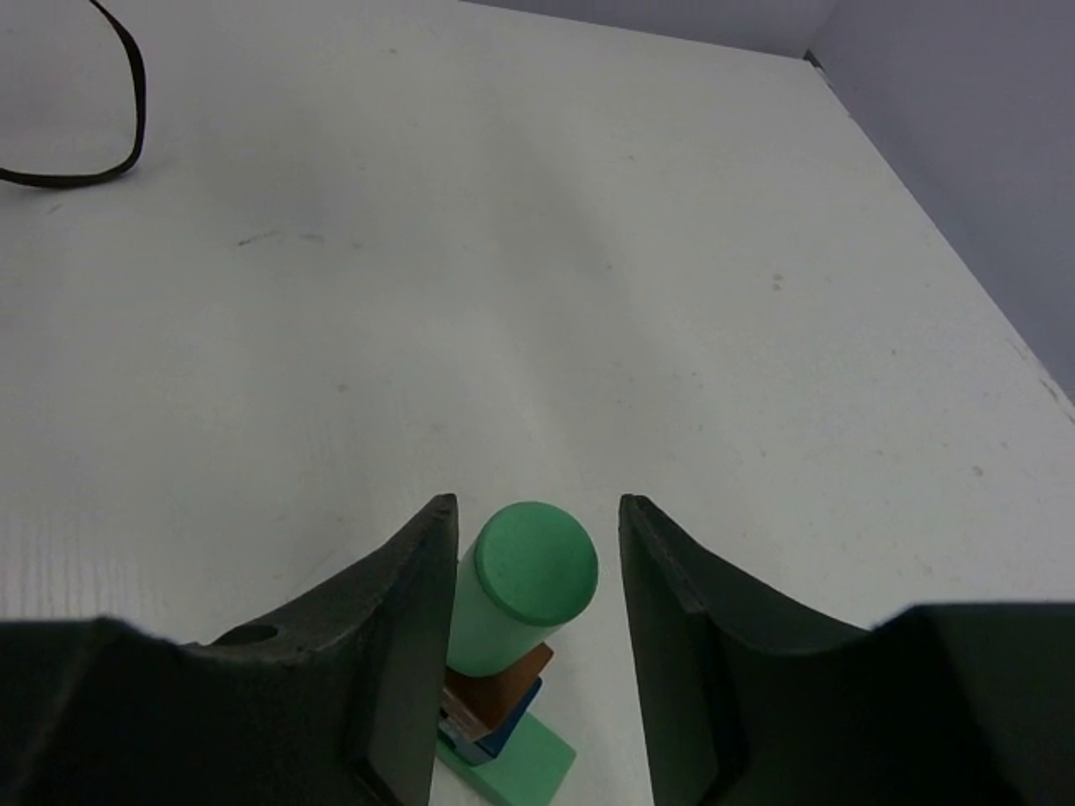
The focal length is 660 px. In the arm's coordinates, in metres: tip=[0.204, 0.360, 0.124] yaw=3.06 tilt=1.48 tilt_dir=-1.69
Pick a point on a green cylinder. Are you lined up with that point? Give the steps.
Green cylinder: at (531, 578)
Going straight down, the gripper lands at: (526, 516)
Offset right in the picture ≈ 0.001 m
Offset up in the picture ≈ -0.016 m
Picture right, in the arm's axes = (cos(yaw), sin(yaw)) = (cos(3.06), sin(3.06)) = (-0.997, 0.082)
Picture up, in the arm's axes = (-sin(yaw), cos(yaw)) = (-0.082, -0.997)
Move = offset right × picture right + offset up × picture up = 0.001 × (-0.997, 0.082) + (-0.016) × (-0.082, -0.997) = (0.000, 0.016) m
New position = tip + move = (0.204, 0.360) + (0.000, 0.016) = (0.204, 0.376) m
Length of the move = √(0.000² + 0.016²) = 0.016 m
Lined up (within 0.02 m)? 0.016 < 0.02, so yes
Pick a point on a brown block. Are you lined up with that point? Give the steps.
Brown block: at (496, 690)
Going straight down, the gripper lands at: (526, 516)
Offset right in the picture ≈ 0.010 m, after correcting for the viewing angle (in raw pixels, the point is left of the landing spot)
Offset up in the picture ≈ -0.029 m
Picture right, in the arm's axes = (cos(yaw), sin(yaw)) = (cos(3.06), sin(3.06)) = (-0.997, 0.082)
Picture up, in the arm's axes = (-sin(yaw), cos(yaw)) = (-0.082, -0.997)
Move = offset right × picture right + offset up × picture up = 0.010 × (-0.997, 0.082) + (-0.029) × (-0.082, -0.997) = (-0.008, 0.030) m
New position = tip + move = (0.204, 0.360) + (-0.008, 0.030) = (0.196, 0.390) m
Length of the move = √((-0.008)² + 0.030²) = 0.031 m
Lined up (within 0.02 m)? 0.031 ≥ 0.02, so no
